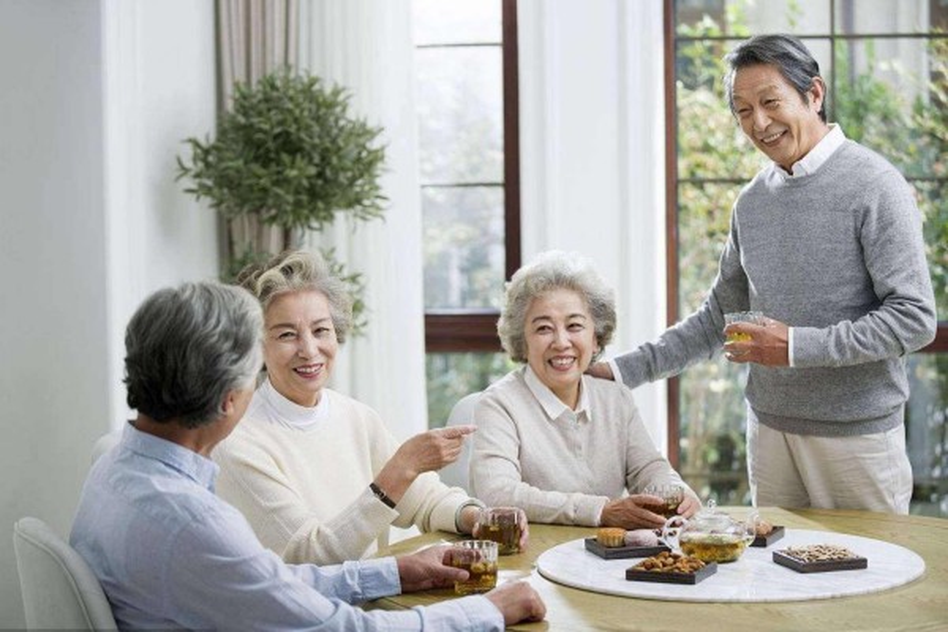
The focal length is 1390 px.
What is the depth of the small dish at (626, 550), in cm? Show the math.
Edges: (583, 544), (669, 549)
True span ≈ 15.3 cm
Span in pixels = √((669 − 583)² + (549 − 544)²) = 86 px
Depth = focal length × true span ÷ span in pixels = 1390 × 15.3 ÷ 86 = 247.3 cm
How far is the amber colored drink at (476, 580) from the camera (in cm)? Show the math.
Edges: (457, 582), (497, 582)
True span ≈ 6.6 cm
Span in pixels = 497 − 457 = 40 px
Depth = focal length × true span ÷ span in pixels = 1390 × 6.6 ÷ 40 = 229.3 cm
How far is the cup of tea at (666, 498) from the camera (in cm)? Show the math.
Edges: (641, 492), (683, 492)
True span ≈ 8.2 cm
Span in pixels = 683 − 641 = 42 px
Depth = focal length × true span ÷ span in pixels = 1390 × 8.2 ÷ 42 = 271.4 cm
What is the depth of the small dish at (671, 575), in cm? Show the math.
Edges: (625, 576), (714, 573)
True span ≈ 14.8 cm
Span in pixels = √((714 − 625)² + (576 − 573)²) = 89 px
Depth = focal length × true span ÷ span in pixels = 1390 × 14.8 ÷ 89 = 231.1 cm
